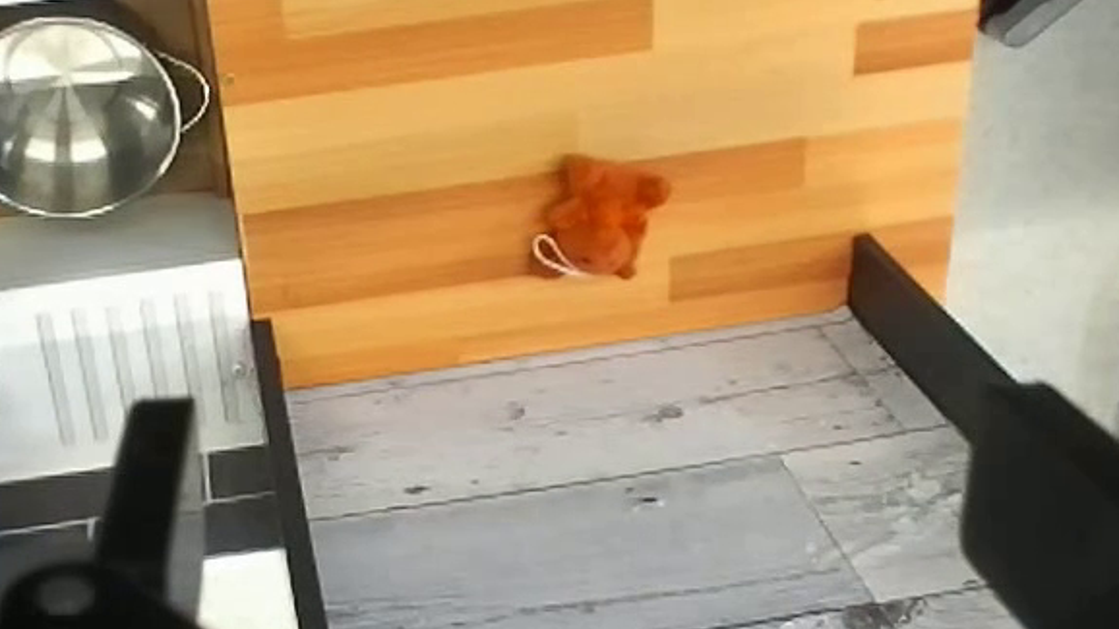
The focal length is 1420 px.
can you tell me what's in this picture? a small orange-brown plush toy with a white loop lies on a striped wood-look surface, with a shiny metal pot and a white ridged surface off to the left and dark gripper parts at the lower edges.
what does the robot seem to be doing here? it looks like it may be moving in to pick up the plush toy, though a still photo can't confirm that.
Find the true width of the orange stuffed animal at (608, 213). Around 5.4 centimetres.
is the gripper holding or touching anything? no, it doesn't seem to be holding or touching anything.
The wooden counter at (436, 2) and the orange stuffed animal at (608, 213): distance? Around 14.4 centimetres.
